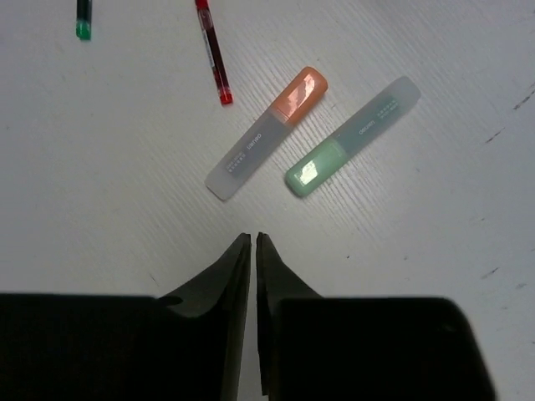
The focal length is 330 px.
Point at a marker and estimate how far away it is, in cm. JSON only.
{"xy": [372, 120], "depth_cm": 24.5}
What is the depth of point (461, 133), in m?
0.25
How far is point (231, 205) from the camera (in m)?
0.26
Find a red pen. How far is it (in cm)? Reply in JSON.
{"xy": [205, 17], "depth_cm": 25.3}
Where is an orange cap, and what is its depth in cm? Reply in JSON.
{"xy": [307, 88], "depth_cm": 23.9}
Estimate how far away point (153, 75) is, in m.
0.26
